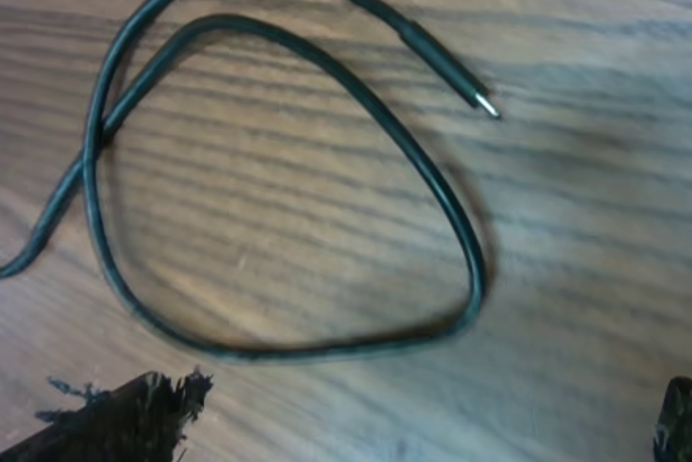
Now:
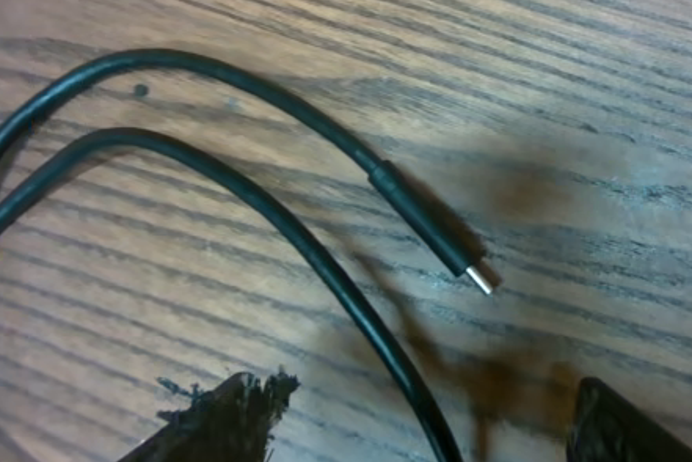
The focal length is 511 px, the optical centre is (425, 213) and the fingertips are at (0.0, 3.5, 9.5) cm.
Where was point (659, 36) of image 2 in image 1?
out of view
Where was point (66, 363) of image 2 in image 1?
[182, 209]
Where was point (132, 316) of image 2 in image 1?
[228, 168]
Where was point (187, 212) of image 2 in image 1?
[263, 84]
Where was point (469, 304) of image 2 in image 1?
[483, 132]
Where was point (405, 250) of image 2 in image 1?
[432, 95]
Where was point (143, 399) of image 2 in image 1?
[240, 230]
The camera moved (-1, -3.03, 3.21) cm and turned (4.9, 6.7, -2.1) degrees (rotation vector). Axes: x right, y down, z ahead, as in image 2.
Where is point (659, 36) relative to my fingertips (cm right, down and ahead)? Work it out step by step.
Same point in image 1: out of view, so can't triangulate
Estimated depth ≈ 10.9 cm
Right of the camera = (x - centre x) * depth / focal length = (659 - 425) * 10.9 / 511 = 5.0 cm
Down from the camera = (y - centre y) * depth / focal length = (36 - 213) * 10.9 / 511 = -3.8 cm
Offset = (right, down, depth) - fingertips = (5.0, -3.8, 10.9) - (0.0, 3.5, 9.5) = (5.0, -7.3, 1.4) cm
Is that point where the fingertips would close? no
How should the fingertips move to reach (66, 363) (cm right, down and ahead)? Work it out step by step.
Same point in image 1: (182, 209)
Lens distortion: small
Corrected for the turn = (182, 209) rotated by (-4.9, -6.7, 2.1) degrees = (103, 243)
Parallax in y = 243 - 363 = -120 px
Pixels from centre = 243 - 213 = 30 px
Depth = (focal length * move down - pixels from centre * move ahead) / parallax = (511 * (-3.03) - 30 * 3.21) / (-120) = (-1548.33 - 96.3) / (-120) = -1644.63 / (-120) = 13.7 cm
Right of the camera = (x - centre x) * depth / focal length = (66 - 425) * 13.7 / 511 = -9.6 cm
Down from the camera = (y - centre y) * depth / focal length = (363 - 213) * 13.7 / 511 = 4.0 cm
Offset = (right, down, depth) - fingertips = (-9.6, 4.0, 13.7) - (0.0, 3.5, 9.5) = (-9.6, 0.5, 4.2) cm
Is that point where the fingertips would close? no
